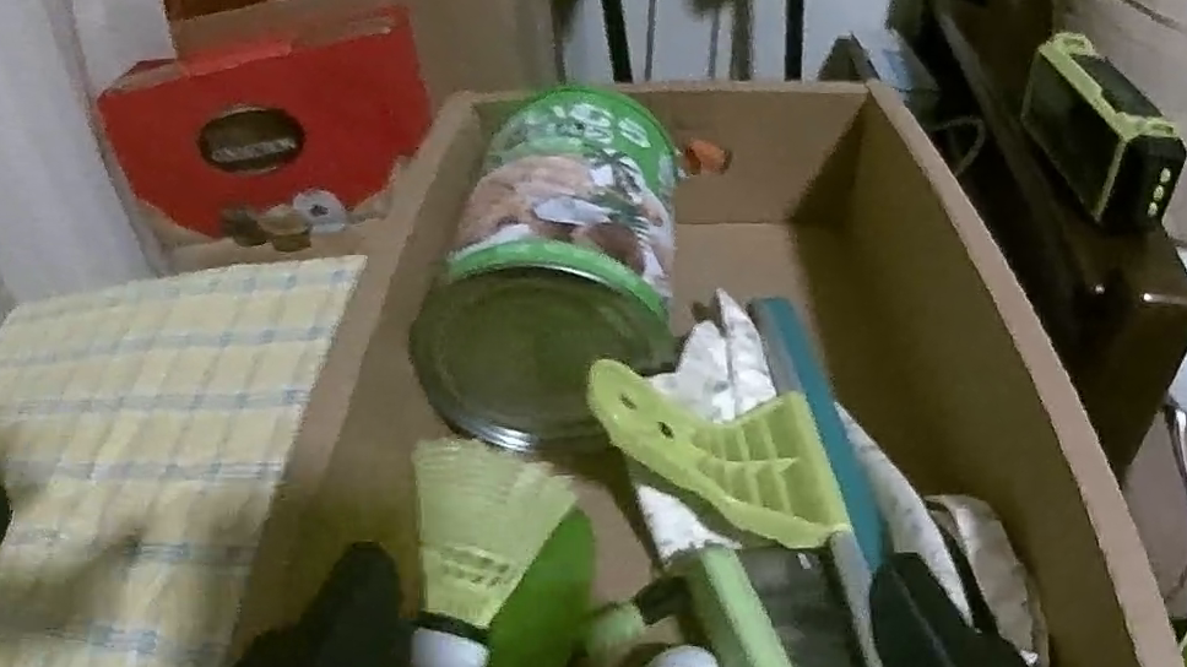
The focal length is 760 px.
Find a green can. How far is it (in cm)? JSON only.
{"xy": [554, 283], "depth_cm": 25.5}
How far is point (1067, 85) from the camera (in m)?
0.46
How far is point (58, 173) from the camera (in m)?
0.49
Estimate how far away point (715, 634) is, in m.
0.23
